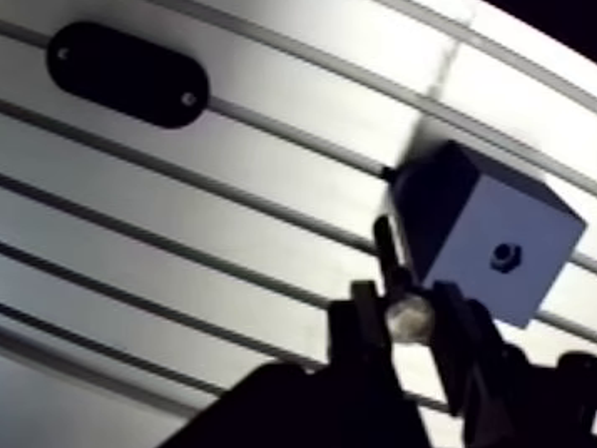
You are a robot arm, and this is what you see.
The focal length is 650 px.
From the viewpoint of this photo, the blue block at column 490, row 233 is 339 mm away.
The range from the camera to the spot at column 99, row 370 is 458 mm.
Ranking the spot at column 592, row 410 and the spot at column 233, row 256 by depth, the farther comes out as the spot at column 233, row 256.
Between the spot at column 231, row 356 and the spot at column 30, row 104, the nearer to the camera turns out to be the spot at column 30, row 104.
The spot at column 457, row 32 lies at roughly 372 mm from the camera.
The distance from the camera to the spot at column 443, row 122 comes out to 387 mm.
